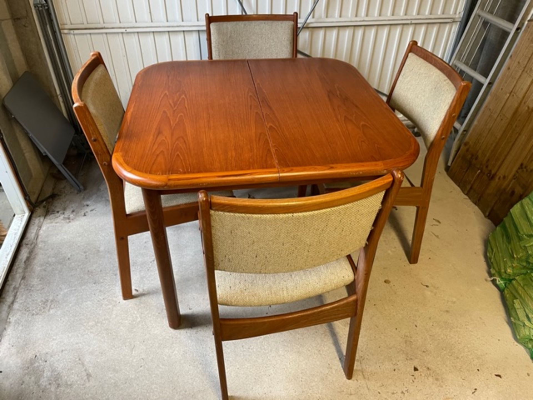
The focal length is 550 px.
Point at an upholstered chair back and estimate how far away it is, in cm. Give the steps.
Position in the image: (290, 237)
Endpoints: (213, 248), (373, 221)
Size in the image = √((373 - 213)² + (248 - 221)²) = 162 px
Physical size ≈ 39.9 cm
Depth = focal length · physical size / size in the image = 550 · 39.9 / 162 = 135.5 cm
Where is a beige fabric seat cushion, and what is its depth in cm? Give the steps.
Position in the image: (281, 285)
Endpoints: (217, 293), (352, 275)
Size in the image = √((352 - 217)² + (293 - 275)²) = 136 px
Physical size ≈ 39.5 cm
Depth = focal length · physical size / size in the image = 550 · 39.5 / 136 = 159.7 cm
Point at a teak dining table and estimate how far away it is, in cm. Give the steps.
Position in the image: (251, 133)
Endpoints: (112, 158), (392, 111)
Size in the image = √((392 - 112)² + (158 - 111)²) = 284 px
Physical size ≈ 88.7 cm
Depth = focal length · physical size / size in the image = 550 · 88.7 / 284 = 171.8 cm
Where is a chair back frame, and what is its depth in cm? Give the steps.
Position in the image: (434, 147)
Endpoints: (413, 263), (440, 60)
Size in the image = √((440 - 413)² + (263 - 60)²) = 205 px
Physical size ≈ 74.2 cm
Depth = focal length · physical size / size in the image = 550 · 74.2 / 205 = 199.1 cm
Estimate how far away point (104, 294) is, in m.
2.040
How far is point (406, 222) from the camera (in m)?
2.416
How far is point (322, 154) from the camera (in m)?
1.597
